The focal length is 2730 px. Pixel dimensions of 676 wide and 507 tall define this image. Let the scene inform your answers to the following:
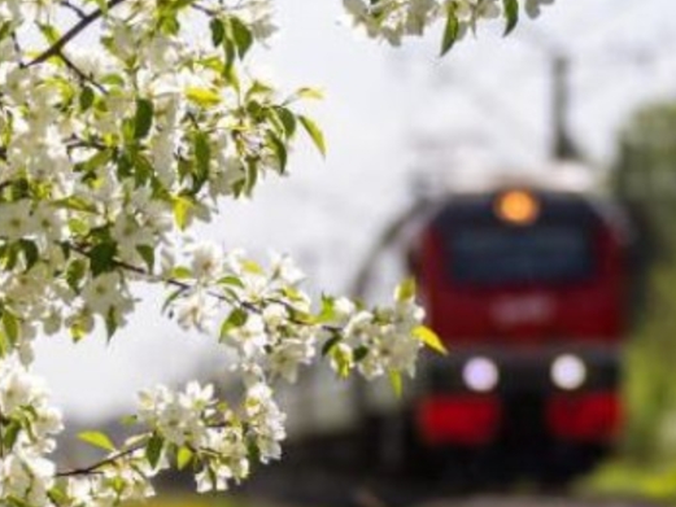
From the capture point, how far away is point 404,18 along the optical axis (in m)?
4.05

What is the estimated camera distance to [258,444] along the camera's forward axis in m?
4.40

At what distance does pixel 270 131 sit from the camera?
419 centimetres

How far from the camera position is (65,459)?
5332 mm

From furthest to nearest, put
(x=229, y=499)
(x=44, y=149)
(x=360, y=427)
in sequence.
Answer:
(x=360, y=427), (x=229, y=499), (x=44, y=149)

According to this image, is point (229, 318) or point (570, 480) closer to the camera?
point (229, 318)

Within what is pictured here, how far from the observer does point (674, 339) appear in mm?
75526

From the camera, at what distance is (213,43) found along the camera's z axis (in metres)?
4.17

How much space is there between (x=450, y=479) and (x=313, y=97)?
1008 inches

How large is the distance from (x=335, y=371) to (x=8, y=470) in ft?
1.77

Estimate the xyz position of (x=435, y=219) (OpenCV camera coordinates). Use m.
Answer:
(0.93, -0.32, 26.14)

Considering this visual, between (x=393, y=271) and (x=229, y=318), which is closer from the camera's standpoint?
(x=229, y=318)

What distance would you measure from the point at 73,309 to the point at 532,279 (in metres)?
22.5

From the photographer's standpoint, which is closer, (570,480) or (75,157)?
(75,157)

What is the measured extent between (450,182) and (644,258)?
4246cm

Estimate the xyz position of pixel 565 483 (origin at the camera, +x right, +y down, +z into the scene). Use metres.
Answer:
(2.41, 2.44, 29.11)

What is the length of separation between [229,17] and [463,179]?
2312 cm

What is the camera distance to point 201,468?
14.7 feet

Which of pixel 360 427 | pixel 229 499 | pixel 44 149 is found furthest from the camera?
pixel 360 427

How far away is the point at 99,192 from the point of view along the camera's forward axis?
4.08 metres

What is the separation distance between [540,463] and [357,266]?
4100 millimetres

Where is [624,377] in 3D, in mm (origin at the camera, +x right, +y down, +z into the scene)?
(2983, 1296, 28574)

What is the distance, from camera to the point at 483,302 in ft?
86.9
